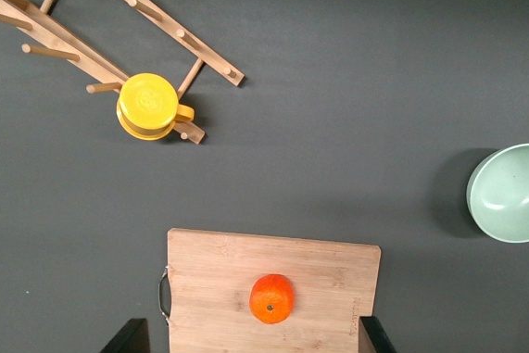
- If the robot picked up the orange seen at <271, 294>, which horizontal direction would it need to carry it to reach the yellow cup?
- left
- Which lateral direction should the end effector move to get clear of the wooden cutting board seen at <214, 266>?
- right
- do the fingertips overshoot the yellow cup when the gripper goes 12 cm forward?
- no
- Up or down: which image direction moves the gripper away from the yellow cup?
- down
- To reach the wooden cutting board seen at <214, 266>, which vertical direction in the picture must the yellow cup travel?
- down
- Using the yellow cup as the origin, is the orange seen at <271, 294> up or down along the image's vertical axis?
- down
